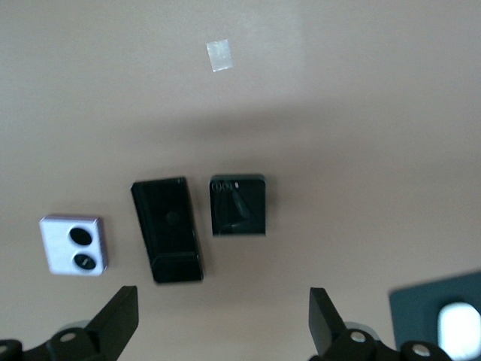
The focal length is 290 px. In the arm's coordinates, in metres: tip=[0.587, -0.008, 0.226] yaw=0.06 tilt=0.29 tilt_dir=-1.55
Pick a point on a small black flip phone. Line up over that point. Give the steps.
Small black flip phone: at (238, 205)
Going straight down, the gripper lands at: (236, 166)
Gap right in the image ≈ 0.002 m
Gap up in the image ≈ -0.047 m
Image right, in the arm's axes = (cos(yaw), sin(yaw)) = (cos(0.06), sin(0.06)) = (0.998, 0.060)
Image up, in the arm's axes = (-sin(yaw), cos(yaw)) = (-0.060, 0.998)
Move = gap right * image right + gap up * image up = 0.002 * (0.998, 0.060) + (-0.047) * (-0.060, 0.998) = (0.005, -0.047) m
Goal = tip + move = (0.587, -0.008) + (0.005, -0.047) = (0.592, -0.055) m
Length of the move = sqrt(0.005^2 + (-0.047)^2) = 0.047 m
Lined up to begin with (within 0.02 m)? 0.047 >= 0.02, so no
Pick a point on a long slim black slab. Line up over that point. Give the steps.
Long slim black slab: at (167, 229)
Going straight down, the gripper lands at: (236, 166)
Gap right in the image ≈ -0.097 m
Gap up in the image ≈ -0.085 m
Image right, in the arm's axes = (cos(yaw), sin(yaw)) = (cos(0.06), sin(0.06)) = (0.998, 0.060)
Image up, in the arm's axes = (-sin(yaw), cos(yaw)) = (-0.060, 0.998)
Move = gap right * image right + gap up * image up = -0.097 * (0.998, 0.060) + (-0.085) * (-0.060, 0.998) = (-0.092, -0.091) m
Goal = tip + move = (0.587, -0.008) + (-0.092, -0.091) = (0.495, -0.099) m
Length of the move = sqrt((-0.092)^2 + (-0.091)^2) = 0.129 m
Lined up to begin with (within 0.02 m)? 0.129 >= 0.02, so no
